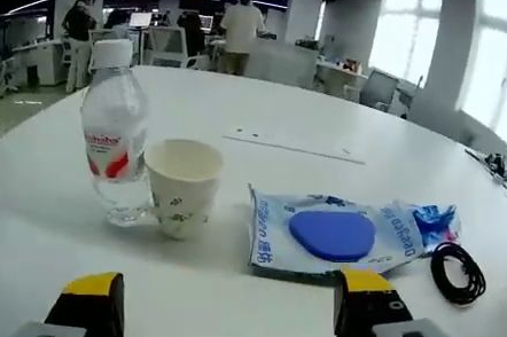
Could you estimate how far the blue-printed packet is from the camera (mm)? Just the number. If something is missing from the image, reply missing. 241
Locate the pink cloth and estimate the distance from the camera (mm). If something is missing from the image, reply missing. missing
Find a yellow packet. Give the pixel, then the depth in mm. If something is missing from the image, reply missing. missing
Measure the width of the paper cup from the image. Use mm. Just the number. If something is missing from the image, reply missing. 59
